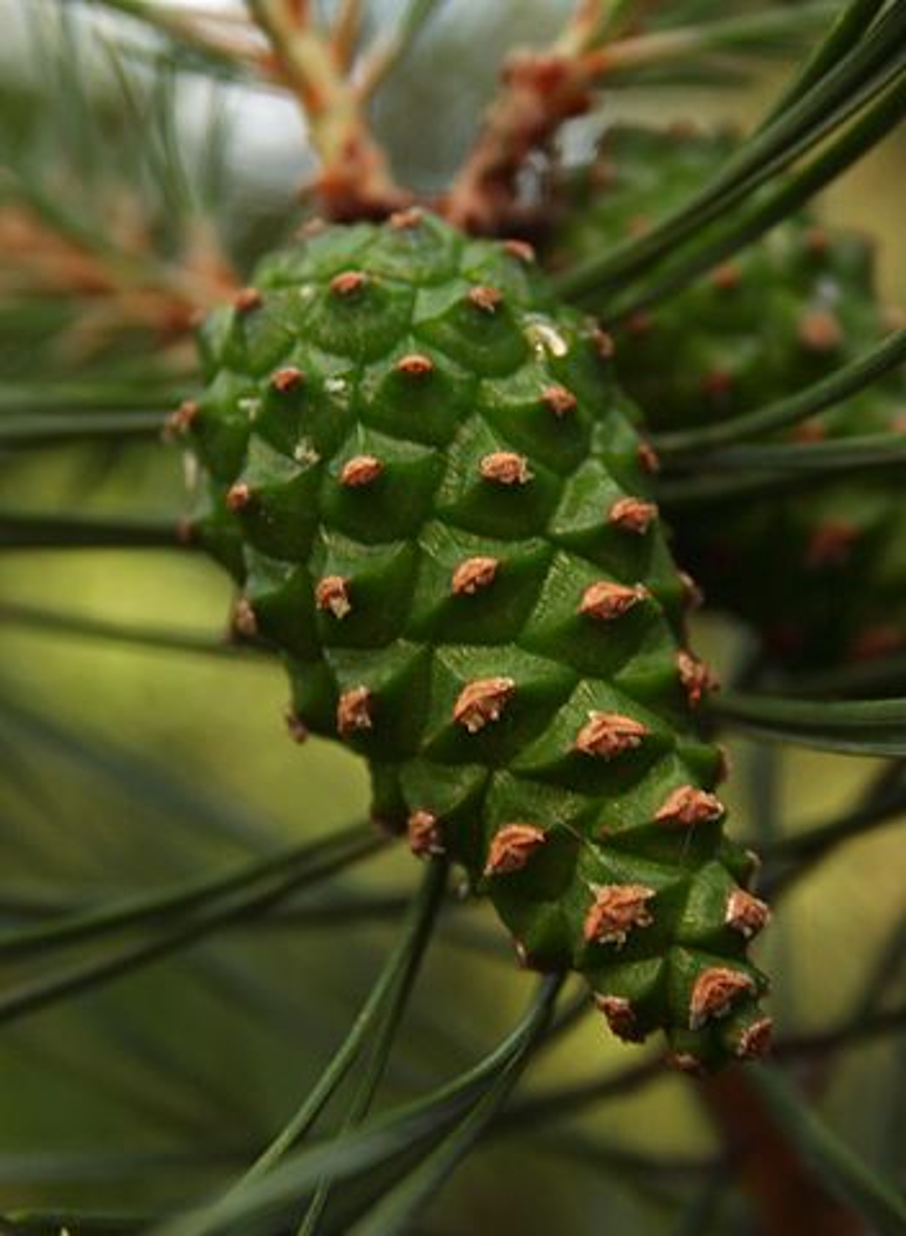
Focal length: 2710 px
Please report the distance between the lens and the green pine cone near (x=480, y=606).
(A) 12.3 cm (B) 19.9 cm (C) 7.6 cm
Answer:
A
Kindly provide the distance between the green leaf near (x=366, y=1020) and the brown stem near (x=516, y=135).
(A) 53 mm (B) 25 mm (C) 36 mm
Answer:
A
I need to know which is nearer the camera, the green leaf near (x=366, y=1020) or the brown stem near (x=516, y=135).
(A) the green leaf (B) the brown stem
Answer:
A
